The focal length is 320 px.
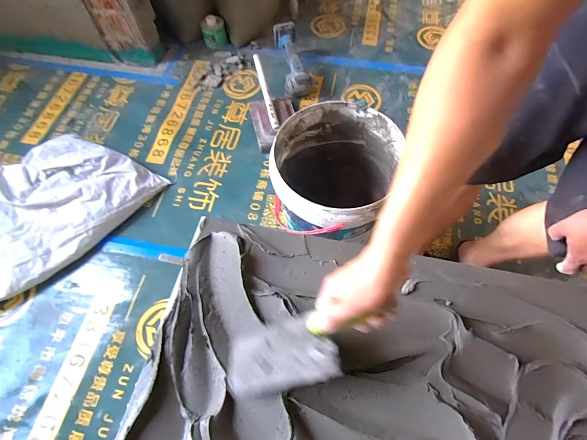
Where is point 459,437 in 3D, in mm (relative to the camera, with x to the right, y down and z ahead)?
(239, 312, 449)

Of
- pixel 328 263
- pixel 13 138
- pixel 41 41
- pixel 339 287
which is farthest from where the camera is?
pixel 41 41

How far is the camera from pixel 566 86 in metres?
0.429

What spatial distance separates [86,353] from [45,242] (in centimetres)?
34.8

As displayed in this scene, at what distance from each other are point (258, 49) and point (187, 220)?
32.31 inches

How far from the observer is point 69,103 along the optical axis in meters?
1.270

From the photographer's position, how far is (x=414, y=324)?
0.538m

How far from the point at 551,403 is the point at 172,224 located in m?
1.008

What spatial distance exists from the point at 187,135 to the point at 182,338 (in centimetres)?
85.6

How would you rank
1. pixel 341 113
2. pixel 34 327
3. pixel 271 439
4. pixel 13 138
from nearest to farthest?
pixel 271 439
pixel 341 113
pixel 34 327
pixel 13 138

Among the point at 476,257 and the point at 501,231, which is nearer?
the point at 501,231

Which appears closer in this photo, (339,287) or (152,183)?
(339,287)

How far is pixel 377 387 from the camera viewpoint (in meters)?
0.491

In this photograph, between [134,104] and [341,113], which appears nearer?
[341,113]

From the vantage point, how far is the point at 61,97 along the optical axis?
1277 millimetres

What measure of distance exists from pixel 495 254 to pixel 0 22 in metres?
2.010

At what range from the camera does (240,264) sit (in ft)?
1.911

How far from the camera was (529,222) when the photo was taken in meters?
0.647

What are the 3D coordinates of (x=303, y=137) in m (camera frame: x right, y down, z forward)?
(0.028, -0.213, 0.838)

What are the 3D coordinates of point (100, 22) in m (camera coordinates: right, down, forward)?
(-0.720, -0.740, 1.240)

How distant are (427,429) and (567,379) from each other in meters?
0.239

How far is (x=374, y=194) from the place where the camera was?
2.769 ft

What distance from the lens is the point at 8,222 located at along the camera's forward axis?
94.8 cm
